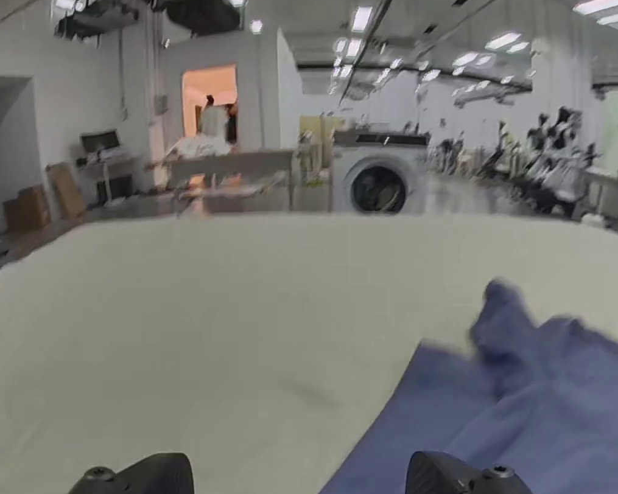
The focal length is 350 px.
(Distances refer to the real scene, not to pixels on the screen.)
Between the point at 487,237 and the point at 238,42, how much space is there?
22.858 ft

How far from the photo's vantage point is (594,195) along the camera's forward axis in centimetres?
496.0

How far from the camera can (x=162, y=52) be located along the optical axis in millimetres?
6070

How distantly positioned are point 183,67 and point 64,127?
2.768 m

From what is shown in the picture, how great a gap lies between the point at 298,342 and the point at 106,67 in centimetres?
741.7

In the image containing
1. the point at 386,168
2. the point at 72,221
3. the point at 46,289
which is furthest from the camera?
the point at 72,221

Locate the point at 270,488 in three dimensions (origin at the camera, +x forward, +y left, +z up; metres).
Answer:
(0.207, 0.027, -0.174)

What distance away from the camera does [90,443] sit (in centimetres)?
22.9

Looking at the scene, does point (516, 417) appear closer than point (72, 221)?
Yes

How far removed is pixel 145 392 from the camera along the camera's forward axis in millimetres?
301

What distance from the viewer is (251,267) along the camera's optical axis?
2.064ft

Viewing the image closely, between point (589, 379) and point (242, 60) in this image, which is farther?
point (242, 60)

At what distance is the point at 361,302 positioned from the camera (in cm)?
49.0

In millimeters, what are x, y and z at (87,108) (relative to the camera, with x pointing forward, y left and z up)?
(5114, 3884, 2648)

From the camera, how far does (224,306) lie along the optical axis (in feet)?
1.578

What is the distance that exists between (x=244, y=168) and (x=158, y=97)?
18.081 ft

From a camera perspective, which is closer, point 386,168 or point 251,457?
point 251,457

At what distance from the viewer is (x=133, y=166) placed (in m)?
5.948

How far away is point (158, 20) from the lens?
565.8 centimetres

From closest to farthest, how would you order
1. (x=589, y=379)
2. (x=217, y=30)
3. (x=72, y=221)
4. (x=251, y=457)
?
1. (x=251, y=457)
2. (x=589, y=379)
3. (x=72, y=221)
4. (x=217, y=30)

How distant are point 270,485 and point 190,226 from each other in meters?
0.847

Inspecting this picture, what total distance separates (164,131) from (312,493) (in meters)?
7.577

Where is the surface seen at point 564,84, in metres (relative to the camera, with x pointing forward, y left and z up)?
(5.275, -5.053, 3.490)
